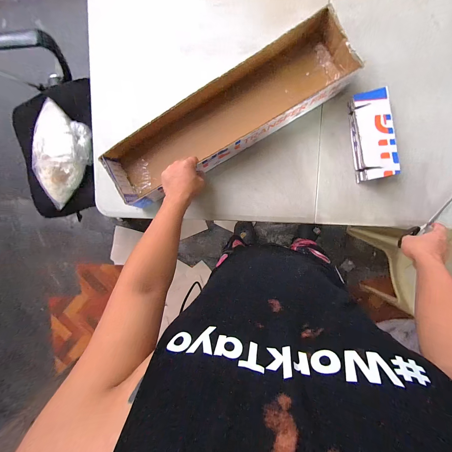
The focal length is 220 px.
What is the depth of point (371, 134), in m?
0.506
